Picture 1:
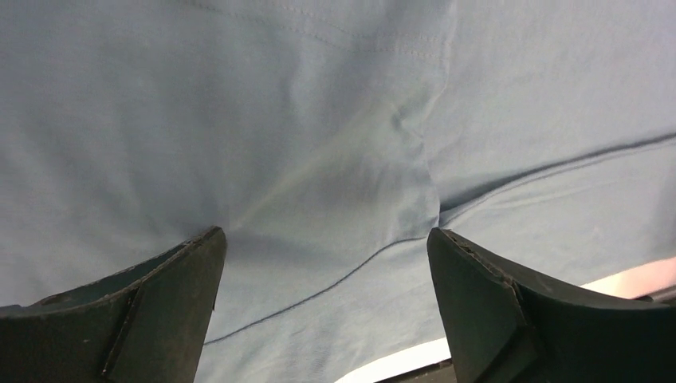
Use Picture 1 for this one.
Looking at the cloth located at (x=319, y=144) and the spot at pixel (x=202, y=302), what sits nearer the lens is the spot at pixel (x=202, y=302).
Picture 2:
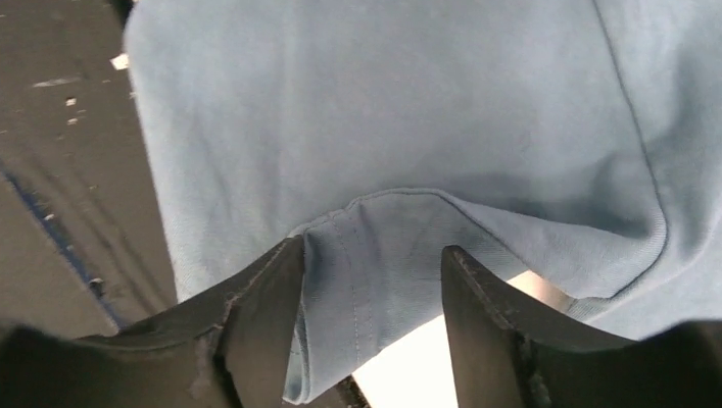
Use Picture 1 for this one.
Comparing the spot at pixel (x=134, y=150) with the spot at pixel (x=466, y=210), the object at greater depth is the spot at pixel (x=466, y=210).
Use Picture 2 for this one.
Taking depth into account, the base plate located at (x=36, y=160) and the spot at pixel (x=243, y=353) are 11.9 centimetres apart.
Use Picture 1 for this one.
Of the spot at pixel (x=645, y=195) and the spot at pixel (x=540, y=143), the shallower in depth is the spot at pixel (x=540, y=143).
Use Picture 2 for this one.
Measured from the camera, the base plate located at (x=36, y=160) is 14.9 centimetres away.
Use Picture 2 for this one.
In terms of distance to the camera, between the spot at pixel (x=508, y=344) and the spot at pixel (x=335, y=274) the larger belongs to the spot at pixel (x=335, y=274).
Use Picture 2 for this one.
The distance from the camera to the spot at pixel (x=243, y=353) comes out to 7.9 centimetres.
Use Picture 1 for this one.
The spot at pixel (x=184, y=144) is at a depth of 13.7 centimetres.
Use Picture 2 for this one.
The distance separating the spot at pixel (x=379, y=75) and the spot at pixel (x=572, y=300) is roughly 11.1 centimetres.
